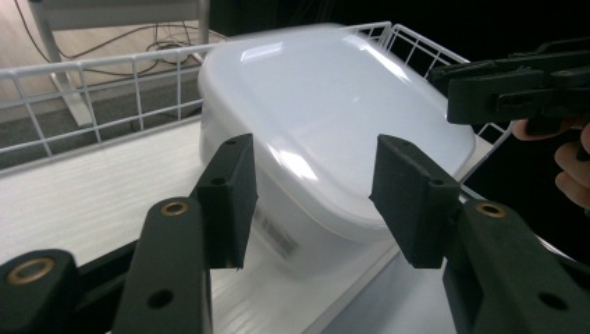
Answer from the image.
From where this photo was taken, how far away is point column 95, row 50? I'd say 168.3 centimeters.
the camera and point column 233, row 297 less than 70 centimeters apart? yep
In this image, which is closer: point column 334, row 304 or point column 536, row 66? Point column 536, row 66, by the look of it.
